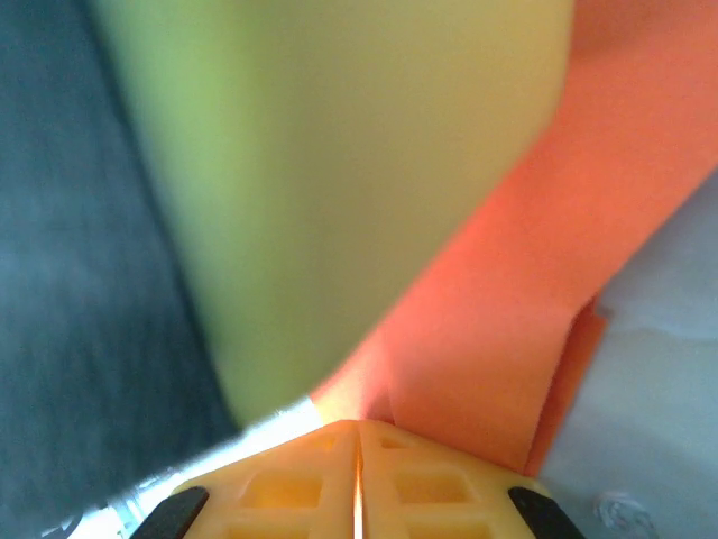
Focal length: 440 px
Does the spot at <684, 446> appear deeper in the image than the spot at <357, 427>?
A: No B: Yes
A
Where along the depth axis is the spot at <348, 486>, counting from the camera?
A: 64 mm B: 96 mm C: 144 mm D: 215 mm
A
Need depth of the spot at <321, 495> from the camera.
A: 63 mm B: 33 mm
A
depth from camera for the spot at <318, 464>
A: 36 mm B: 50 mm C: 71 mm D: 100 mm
C
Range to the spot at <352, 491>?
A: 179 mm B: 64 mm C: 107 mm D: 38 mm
B
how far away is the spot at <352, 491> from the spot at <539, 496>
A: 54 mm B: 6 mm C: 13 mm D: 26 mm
D
